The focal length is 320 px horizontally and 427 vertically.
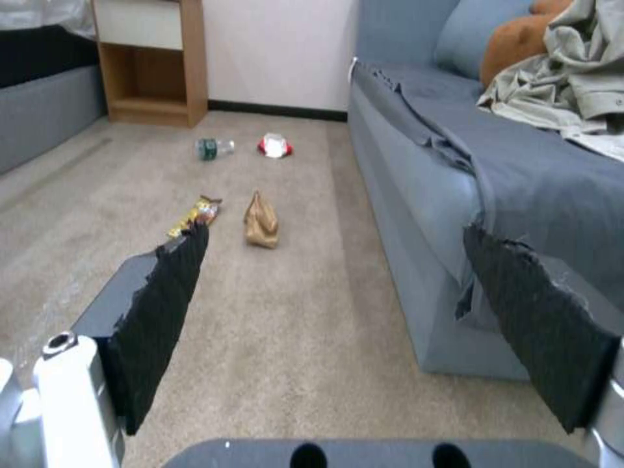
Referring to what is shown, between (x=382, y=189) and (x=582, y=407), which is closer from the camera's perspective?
(x=582, y=407)

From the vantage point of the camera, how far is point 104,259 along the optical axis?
2.492 ft

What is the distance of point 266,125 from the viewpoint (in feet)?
5.657

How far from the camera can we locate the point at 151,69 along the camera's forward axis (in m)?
1.719

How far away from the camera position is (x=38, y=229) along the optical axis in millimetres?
829

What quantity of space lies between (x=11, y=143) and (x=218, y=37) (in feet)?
3.304

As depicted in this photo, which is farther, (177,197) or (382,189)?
(177,197)

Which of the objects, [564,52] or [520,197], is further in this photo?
[564,52]

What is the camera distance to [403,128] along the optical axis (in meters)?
0.694

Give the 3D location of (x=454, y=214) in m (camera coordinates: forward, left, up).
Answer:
(0.456, -0.204, 0.022)

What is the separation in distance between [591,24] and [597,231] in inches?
20.66

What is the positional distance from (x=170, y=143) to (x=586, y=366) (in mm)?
1518

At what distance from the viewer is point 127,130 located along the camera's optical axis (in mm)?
1478

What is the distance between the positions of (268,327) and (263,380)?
0.103 metres

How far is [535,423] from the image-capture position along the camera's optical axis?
532mm

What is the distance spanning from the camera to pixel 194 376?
54.6 cm

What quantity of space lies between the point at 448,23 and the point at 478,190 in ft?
4.192

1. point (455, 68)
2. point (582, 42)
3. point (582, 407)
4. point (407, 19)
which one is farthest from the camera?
point (407, 19)

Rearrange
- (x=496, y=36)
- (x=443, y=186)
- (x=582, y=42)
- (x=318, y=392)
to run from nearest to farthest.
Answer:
(x=443, y=186) → (x=318, y=392) → (x=582, y=42) → (x=496, y=36)

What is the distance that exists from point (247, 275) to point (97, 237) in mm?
419

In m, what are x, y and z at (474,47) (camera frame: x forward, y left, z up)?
(1.178, -0.602, 0.530)

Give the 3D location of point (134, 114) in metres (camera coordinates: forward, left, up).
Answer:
(1.546, 0.877, 0.449)

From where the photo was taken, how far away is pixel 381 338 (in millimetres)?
649
